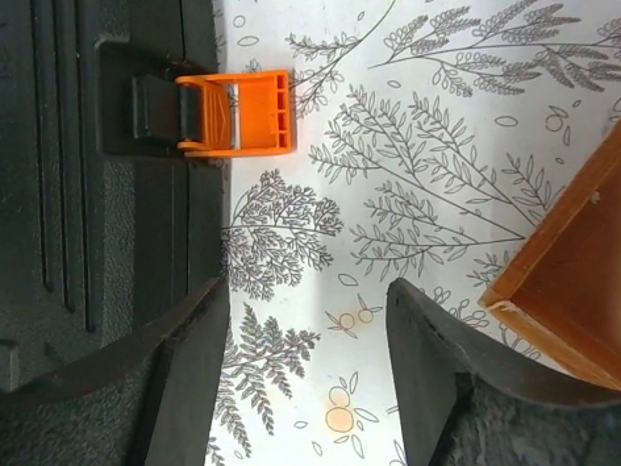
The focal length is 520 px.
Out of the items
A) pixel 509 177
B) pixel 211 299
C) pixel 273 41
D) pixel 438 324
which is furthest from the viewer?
pixel 273 41

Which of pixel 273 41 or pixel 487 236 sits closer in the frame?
pixel 487 236

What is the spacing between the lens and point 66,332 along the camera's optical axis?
198mm

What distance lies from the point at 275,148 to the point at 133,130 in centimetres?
6.0

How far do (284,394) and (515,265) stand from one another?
0.424ft

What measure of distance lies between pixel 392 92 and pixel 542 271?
91 mm

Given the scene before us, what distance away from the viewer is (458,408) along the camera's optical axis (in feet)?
0.263

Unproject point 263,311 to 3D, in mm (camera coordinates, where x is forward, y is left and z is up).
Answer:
(239, 22, -36)

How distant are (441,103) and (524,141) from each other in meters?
0.035

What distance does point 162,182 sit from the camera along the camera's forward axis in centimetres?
20.5

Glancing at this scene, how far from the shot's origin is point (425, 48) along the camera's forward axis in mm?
205

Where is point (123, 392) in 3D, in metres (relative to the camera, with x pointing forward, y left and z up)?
(0.071, 0.026, -0.022)

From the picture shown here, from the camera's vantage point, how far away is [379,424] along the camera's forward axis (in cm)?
21.7

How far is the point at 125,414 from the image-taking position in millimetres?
70

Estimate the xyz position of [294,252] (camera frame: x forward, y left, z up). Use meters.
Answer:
(0.232, 0.007, -0.008)

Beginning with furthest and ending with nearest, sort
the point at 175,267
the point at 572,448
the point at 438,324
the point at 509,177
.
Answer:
the point at 175,267 → the point at 509,177 → the point at 438,324 → the point at 572,448

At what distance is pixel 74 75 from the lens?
0.193 meters

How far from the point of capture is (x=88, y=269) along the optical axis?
19.2 centimetres

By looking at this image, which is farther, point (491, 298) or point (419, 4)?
point (419, 4)

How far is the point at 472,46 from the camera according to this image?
0.198 m

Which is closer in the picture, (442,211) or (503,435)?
(503,435)

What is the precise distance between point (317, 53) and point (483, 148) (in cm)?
8.3

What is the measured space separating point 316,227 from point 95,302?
0.094 m
